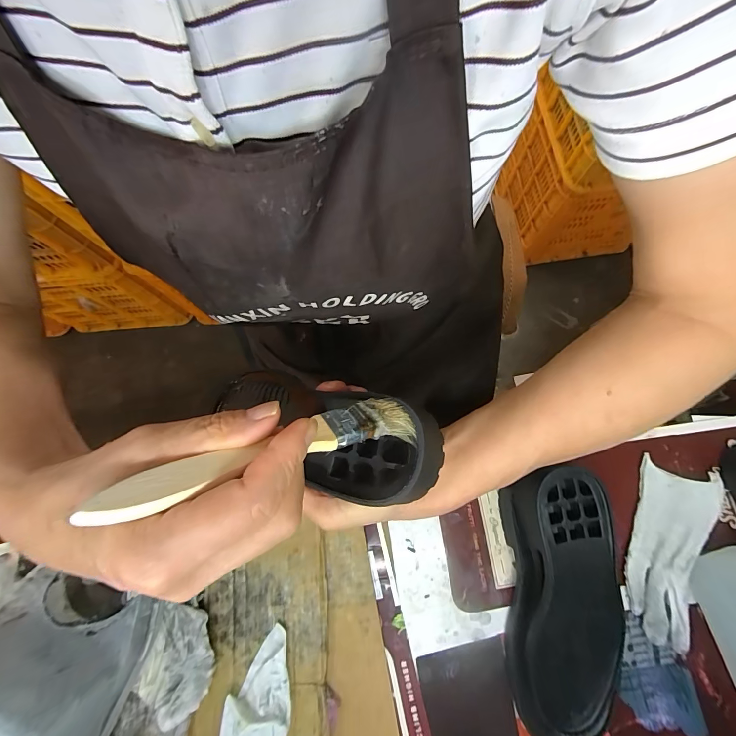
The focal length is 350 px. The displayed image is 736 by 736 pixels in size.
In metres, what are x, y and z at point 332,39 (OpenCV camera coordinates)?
(-0.013, -0.122, 0.131)

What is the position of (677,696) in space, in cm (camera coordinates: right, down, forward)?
(29.9, 31.7, 34.0)

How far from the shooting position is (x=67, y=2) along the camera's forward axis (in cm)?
12.7

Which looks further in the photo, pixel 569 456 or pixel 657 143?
pixel 569 456

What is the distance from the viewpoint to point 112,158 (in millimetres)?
165

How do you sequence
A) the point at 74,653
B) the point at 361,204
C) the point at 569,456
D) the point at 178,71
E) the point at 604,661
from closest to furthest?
the point at 178,71
the point at 361,204
the point at 569,456
the point at 74,653
the point at 604,661

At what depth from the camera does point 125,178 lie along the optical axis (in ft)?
0.558

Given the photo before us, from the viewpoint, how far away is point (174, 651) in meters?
0.323

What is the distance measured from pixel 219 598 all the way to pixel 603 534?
360 mm

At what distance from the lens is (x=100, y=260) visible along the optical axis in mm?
839

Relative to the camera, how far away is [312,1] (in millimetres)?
121

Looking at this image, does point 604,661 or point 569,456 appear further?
point 604,661

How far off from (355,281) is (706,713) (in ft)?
1.708

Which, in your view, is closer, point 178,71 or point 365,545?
point 178,71

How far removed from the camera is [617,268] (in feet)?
3.453

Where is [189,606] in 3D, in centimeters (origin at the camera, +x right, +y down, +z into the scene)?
(-16.9, 22.6, 33.3)

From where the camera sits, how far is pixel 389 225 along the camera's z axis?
0.191m

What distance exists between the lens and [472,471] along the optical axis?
9.10 inches

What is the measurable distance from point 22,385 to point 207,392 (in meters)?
0.991

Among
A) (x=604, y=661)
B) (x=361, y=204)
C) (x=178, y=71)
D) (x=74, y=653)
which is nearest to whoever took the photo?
(x=178, y=71)

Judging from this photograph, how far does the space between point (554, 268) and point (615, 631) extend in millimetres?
1146

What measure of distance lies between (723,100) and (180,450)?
239mm

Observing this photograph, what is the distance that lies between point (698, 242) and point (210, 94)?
0.727 feet
